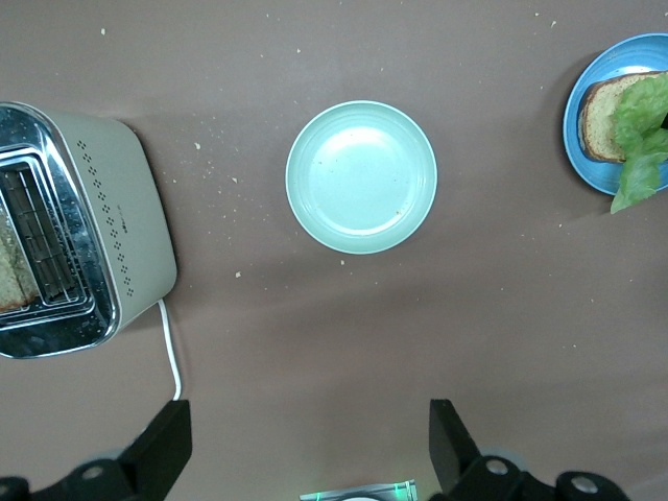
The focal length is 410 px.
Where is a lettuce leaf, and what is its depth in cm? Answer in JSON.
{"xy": [641, 138], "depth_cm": 51.8}
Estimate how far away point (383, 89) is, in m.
0.525
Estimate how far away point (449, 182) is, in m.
0.553
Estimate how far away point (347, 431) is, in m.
0.645
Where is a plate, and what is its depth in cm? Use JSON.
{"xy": [360, 172], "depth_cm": 54.6}
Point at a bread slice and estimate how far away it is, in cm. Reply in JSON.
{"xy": [601, 98], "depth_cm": 51.2}
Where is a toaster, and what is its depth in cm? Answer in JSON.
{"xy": [87, 253], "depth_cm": 39.1}
